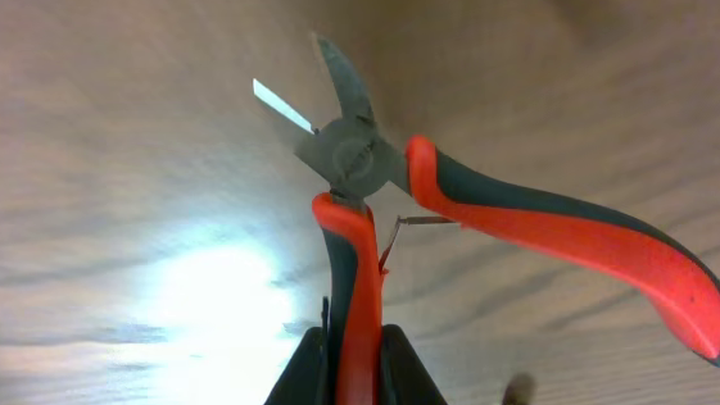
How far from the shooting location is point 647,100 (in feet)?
0.52

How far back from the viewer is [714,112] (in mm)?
162

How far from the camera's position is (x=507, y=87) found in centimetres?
15.5

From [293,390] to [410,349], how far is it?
0.03 meters

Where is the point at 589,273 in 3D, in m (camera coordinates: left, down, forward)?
(-0.098, 0.030, 0.179)

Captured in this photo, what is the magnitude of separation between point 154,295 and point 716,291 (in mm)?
183

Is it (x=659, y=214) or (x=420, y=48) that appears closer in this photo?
(x=420, y=48)

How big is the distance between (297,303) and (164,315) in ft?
0.19

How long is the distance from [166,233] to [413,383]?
0.439 feet

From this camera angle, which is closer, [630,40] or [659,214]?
[630,40]

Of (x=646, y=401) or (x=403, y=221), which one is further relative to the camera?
(x=646, y=401)

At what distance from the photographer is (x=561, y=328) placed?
0.613 feet

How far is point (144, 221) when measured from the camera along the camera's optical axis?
6.45 inches

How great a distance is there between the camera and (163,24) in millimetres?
143

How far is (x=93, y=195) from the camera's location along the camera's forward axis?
160mm

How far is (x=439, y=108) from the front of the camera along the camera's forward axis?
0.16 metres

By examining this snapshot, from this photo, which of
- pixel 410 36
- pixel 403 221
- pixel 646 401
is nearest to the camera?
pixel 410 36

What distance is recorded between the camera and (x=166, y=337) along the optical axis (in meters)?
0.18

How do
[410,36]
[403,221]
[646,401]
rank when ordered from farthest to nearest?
1. [646,401]
2. [403,221]
3. [410,36]

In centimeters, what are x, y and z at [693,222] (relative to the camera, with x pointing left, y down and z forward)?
(-13.8, 0.8, 17.5)

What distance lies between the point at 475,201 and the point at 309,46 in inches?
3.76

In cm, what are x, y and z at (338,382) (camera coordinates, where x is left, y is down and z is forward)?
(0.4, 3.4, 7.8)

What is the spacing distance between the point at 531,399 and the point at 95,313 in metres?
0.20
